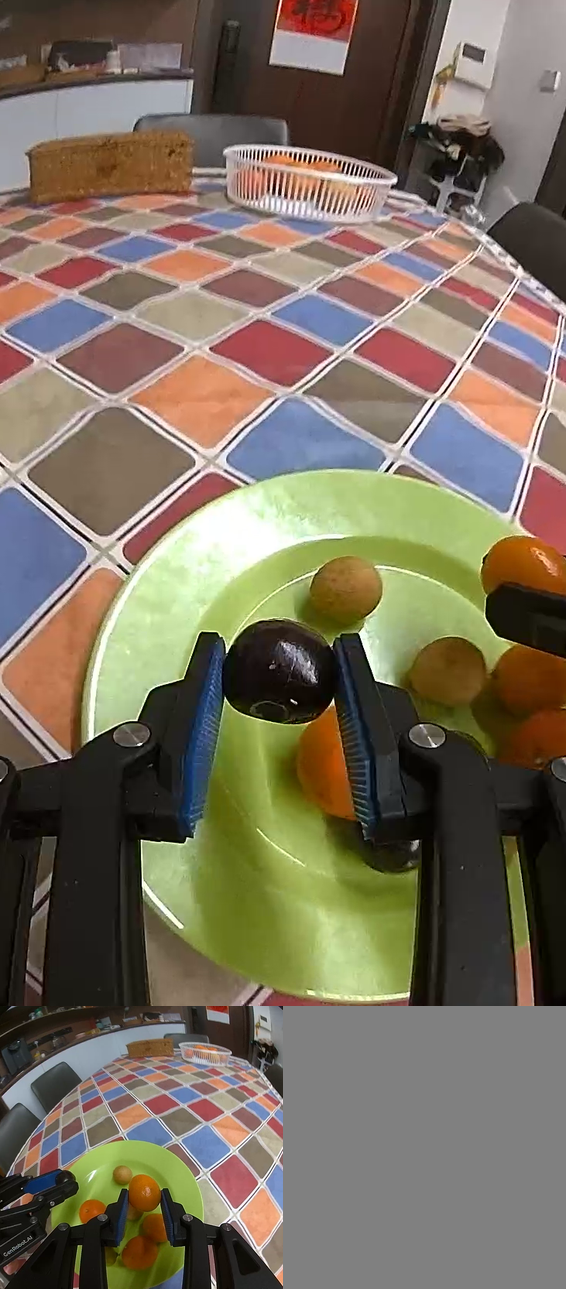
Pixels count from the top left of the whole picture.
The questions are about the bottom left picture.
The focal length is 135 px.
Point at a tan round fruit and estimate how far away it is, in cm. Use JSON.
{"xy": [122, 1175], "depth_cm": 17.6}
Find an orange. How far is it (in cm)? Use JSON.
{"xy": [145, 1193], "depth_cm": 10.6}
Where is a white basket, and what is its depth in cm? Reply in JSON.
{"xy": [204, 1053], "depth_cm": 40.8}
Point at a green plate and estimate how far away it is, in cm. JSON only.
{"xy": [164, 1162], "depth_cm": 18.6}
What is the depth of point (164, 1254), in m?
0.12
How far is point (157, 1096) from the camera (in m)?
0.32
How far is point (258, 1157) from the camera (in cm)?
17.6
